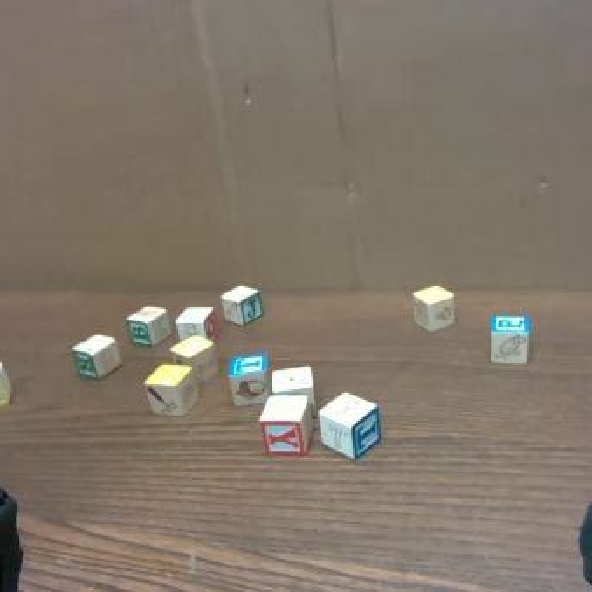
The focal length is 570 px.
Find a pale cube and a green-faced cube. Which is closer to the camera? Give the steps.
Pale cube: pixel (350, 413), depth ≈ 39.1 cm
Green-faced cube: pixel (98, 360), depth ≈ 53.6 cm
Depths: 39.1 < 53.6
Answer: pale cube
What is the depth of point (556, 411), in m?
0.409
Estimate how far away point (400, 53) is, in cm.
53.3
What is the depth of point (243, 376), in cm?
45.8
